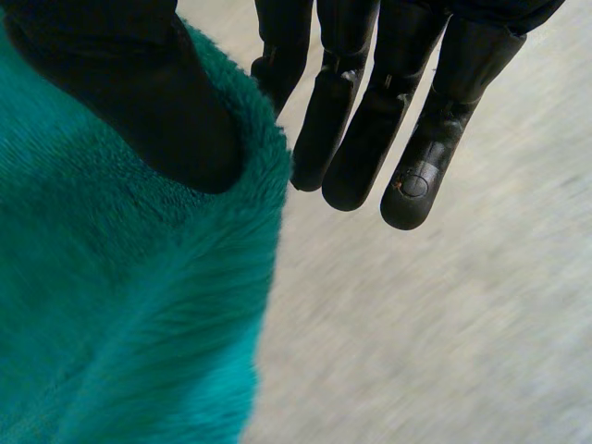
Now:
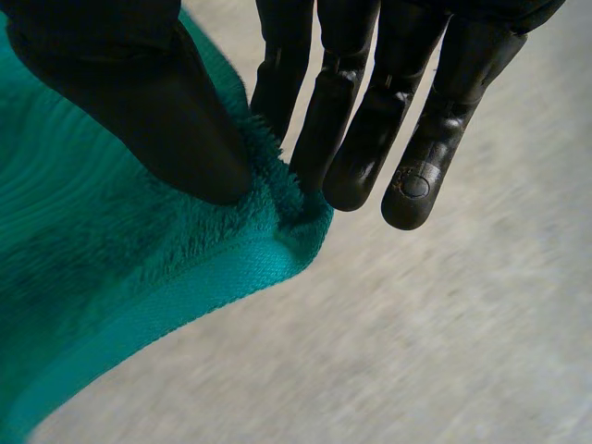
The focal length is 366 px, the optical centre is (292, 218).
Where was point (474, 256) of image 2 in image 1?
out of view
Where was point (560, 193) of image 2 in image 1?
out of view
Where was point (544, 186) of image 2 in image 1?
out of view
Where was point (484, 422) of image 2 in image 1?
out of view
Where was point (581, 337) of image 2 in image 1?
out of view
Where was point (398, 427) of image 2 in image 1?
out of view
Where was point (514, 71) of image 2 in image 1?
out of view
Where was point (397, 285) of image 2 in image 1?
out of view
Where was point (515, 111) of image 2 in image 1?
out of view
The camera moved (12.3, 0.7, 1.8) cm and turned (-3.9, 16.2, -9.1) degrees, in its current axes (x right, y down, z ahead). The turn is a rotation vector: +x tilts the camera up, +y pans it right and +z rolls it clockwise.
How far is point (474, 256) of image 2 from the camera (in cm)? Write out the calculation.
In image 1: out of view, so can't triangulate
Depth ≈ 71.9 cm
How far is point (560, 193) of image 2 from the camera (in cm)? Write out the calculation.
In image 1: out of view, so can't triangulate
Depth ≈ 76.6 cm
